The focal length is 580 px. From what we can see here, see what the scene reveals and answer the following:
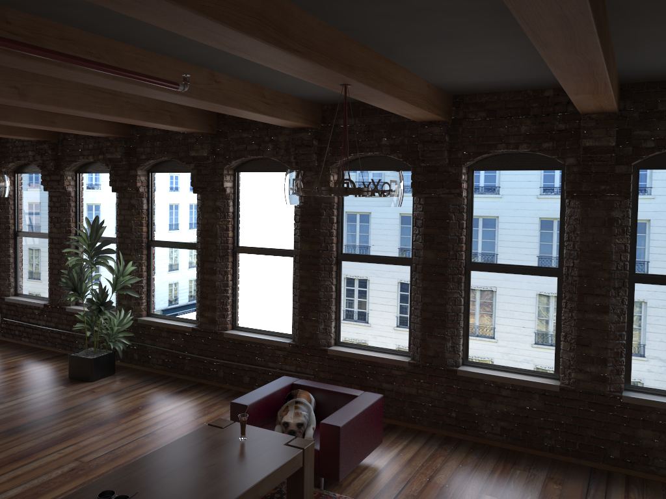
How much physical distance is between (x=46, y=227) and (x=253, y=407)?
5.71 meters

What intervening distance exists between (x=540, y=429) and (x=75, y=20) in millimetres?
5064

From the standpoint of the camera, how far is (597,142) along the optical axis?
16.0 feet

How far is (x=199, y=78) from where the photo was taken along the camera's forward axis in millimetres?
4580

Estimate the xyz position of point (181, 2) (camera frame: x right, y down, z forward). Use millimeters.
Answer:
(-612, -893, 2331)

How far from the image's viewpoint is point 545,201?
5480 mm

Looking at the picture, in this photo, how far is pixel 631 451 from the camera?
5.02m

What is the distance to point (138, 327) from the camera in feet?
25.9

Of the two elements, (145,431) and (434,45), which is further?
(145,431)

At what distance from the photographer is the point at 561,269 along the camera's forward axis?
17.7 feet

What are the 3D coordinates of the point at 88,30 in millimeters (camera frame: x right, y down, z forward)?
(-1536, -1210, 3614)

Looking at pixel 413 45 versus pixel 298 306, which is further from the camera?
pixel 298 306

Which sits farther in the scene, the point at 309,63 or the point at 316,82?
the point at 316,82

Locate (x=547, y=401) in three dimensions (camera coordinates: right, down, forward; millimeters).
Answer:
(1991, 1660, 5338)

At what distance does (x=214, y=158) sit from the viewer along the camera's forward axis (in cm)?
702

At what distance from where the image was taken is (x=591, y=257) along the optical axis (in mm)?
5124

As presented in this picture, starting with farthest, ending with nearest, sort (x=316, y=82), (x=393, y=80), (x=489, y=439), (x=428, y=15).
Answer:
1. (x=489, y=439)
2. (x=393, y=80)
3. (x=316, y=82)
4. (x=428, y=15)

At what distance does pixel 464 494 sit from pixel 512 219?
2523mm

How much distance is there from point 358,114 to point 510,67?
6.61 ft

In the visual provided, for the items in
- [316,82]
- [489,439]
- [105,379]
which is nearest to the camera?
[316,82]

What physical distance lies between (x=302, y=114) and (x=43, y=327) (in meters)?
5.60

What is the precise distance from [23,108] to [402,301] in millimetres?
4673

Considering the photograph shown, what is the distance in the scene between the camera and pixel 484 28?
135 inches
